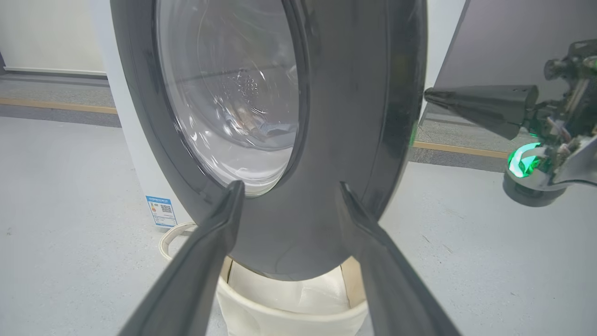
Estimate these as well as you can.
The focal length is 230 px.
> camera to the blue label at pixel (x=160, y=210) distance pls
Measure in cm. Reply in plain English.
It's about 62.5 cm away.
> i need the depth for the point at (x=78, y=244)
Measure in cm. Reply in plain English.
63.6 cm from the camera.
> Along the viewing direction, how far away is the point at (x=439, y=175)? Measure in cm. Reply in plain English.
113.2 cm from the camera.
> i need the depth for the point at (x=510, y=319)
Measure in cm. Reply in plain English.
Around 56.3 cm.
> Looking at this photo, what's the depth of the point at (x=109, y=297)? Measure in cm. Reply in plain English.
The depth is 52.3 cm.
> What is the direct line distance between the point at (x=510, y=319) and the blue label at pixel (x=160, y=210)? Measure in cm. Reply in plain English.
97.8 cm
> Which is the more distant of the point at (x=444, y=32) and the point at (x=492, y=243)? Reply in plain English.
The point at (x=492, y=243) is further.
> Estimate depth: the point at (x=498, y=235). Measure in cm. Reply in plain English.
Somewhere near 82.0 cm.
